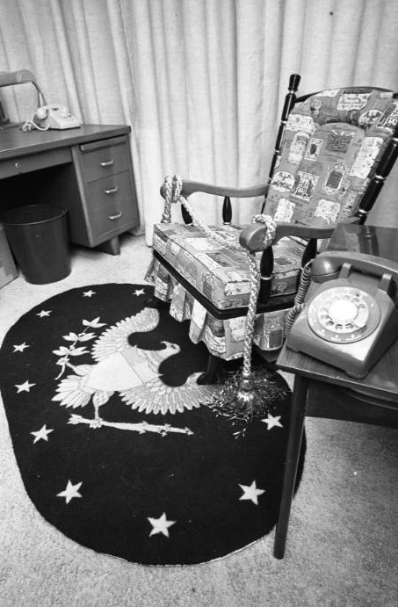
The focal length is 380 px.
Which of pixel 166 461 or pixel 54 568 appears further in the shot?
pixel 166 461

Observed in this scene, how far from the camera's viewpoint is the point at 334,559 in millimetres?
874

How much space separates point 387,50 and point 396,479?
1.52 m

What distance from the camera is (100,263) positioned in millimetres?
2283

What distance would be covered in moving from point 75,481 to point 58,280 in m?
1.29

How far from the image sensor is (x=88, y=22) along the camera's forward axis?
2.03 meters

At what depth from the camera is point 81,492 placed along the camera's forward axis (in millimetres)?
1046

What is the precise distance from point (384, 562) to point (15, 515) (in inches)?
36.2

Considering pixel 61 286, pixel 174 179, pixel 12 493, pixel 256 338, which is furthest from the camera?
pixel 61 286

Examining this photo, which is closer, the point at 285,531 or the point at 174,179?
the point at 285,531

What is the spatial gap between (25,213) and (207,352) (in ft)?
4.40

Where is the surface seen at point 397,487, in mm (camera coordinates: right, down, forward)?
(544, 506, 1033)

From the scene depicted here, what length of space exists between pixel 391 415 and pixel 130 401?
90 cm

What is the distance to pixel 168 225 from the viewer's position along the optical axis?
1.62 metres

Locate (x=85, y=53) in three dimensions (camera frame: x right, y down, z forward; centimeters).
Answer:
(-65, -143, 212)

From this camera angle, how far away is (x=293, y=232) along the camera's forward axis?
3.67ft

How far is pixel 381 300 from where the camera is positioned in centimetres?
64

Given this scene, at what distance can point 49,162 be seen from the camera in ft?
5.97

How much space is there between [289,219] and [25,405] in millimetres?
1237

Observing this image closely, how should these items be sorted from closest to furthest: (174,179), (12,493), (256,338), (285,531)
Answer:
(285,531) < (12,493) < (256,338) < (174,179)

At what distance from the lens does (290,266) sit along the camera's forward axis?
1291 mm

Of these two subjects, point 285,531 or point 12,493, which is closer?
point 285,531

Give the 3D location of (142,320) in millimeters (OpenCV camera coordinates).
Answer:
(-263, 78, 1758)
